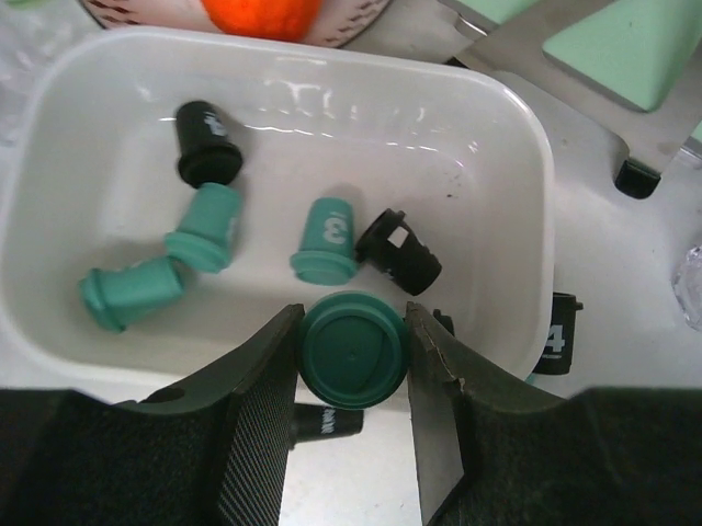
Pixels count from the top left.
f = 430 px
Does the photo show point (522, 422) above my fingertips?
no
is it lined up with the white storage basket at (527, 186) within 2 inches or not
no
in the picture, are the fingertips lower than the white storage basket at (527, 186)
yes
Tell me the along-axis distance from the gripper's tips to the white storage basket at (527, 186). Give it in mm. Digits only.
89
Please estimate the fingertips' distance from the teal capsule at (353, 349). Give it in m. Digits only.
0.022
